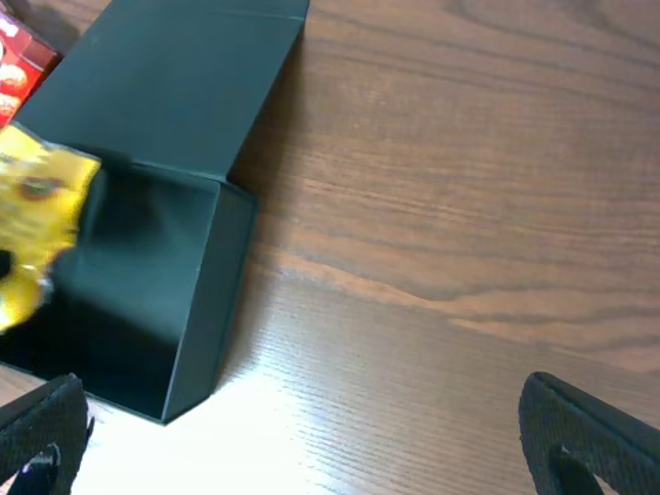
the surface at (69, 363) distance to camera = 38.1 centimeters.
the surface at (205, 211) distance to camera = 39.7 centimeters.
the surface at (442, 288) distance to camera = 36.3 centimeters.
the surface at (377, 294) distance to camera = 37.0 centimeters.
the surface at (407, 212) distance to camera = 37.1 centimeters.
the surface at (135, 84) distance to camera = 36.4 centimeters.
